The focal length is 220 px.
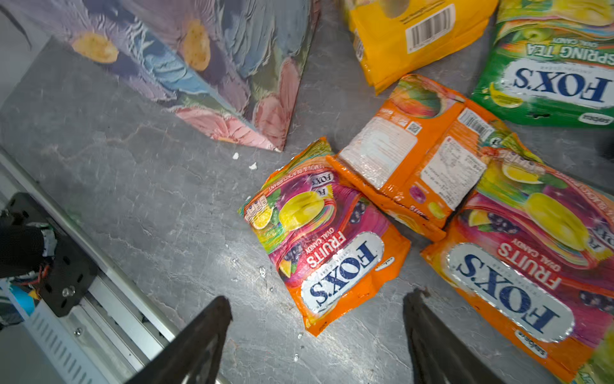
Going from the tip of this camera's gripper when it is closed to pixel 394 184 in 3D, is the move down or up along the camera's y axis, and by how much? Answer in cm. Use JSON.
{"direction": "up", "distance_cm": 5.3}

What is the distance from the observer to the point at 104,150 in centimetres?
33.0

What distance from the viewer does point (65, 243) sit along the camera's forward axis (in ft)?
0.963

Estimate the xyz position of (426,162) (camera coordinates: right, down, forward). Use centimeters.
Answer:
(11.6, -2.3, 22.0)

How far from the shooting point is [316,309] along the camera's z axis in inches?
8.31

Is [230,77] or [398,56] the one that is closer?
[230,77]

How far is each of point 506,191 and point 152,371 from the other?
0.270m

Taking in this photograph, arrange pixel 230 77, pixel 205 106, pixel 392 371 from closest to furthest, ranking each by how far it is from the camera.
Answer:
pixel 230 77
pixel 205 106
pixel 392 371

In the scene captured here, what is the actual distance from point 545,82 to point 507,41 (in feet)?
0.179

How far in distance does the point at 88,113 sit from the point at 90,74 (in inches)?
2.73

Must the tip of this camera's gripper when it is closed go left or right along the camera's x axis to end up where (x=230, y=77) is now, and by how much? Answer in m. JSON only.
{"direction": "left", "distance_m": 0.064}

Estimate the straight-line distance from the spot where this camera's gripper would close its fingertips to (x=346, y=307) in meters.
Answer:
0.137

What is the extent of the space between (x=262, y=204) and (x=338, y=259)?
97 millimetres

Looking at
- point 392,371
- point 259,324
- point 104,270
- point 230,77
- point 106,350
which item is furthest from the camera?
point 104,270

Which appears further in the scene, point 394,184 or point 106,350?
point 106,350

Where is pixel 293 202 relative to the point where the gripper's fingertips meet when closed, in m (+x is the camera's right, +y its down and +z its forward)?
(-0.020, -0.035, 0.135)

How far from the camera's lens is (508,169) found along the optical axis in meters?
0.208

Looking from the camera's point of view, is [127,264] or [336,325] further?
[127,264]

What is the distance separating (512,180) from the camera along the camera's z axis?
20.3 centimetres

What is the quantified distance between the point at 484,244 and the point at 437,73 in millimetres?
189

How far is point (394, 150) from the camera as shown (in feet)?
0.741

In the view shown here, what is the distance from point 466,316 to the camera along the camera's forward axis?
0.212 meters

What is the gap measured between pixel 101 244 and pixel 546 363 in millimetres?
505

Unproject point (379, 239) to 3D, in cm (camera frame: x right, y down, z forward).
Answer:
(6.7, 4.9, 21.7)

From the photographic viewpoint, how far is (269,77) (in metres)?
0.217

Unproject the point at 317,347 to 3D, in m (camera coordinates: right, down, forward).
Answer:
(0.005, 0.160, 0.230)

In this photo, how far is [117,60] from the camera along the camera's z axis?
6.09 inches
